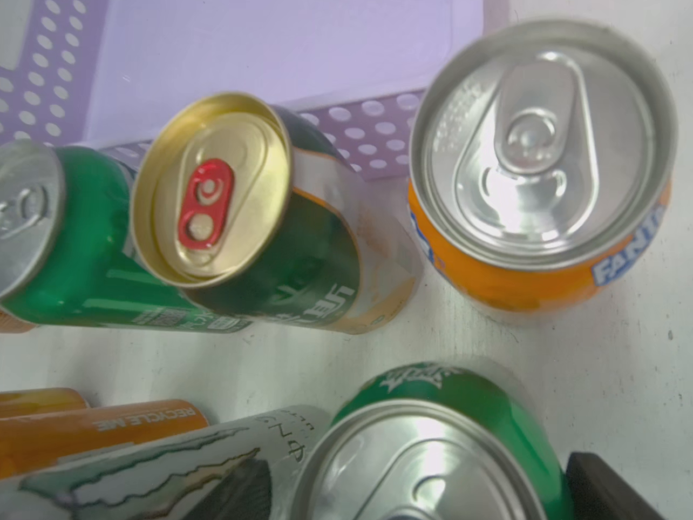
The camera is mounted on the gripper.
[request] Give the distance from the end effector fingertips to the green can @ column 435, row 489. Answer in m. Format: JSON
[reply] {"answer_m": 0.026}
